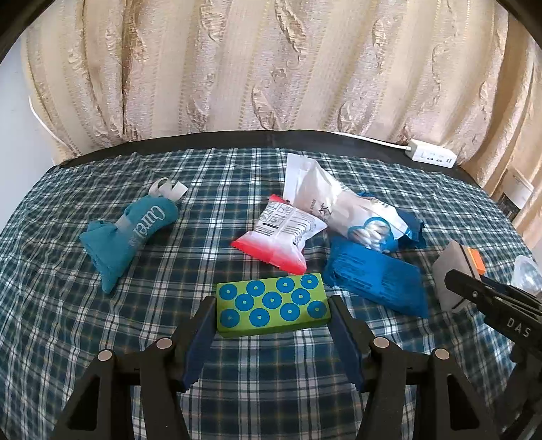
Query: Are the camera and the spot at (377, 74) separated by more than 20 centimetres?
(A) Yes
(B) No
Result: (A)
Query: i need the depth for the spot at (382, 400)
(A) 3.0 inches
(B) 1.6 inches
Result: (B)
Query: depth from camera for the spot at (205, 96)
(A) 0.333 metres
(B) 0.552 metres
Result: (A)
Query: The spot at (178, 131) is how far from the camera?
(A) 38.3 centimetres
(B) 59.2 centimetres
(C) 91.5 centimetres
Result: (A)
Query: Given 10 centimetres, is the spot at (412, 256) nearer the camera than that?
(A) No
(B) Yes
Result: (A)
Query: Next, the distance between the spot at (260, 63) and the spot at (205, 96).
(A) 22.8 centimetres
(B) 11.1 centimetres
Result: (B)
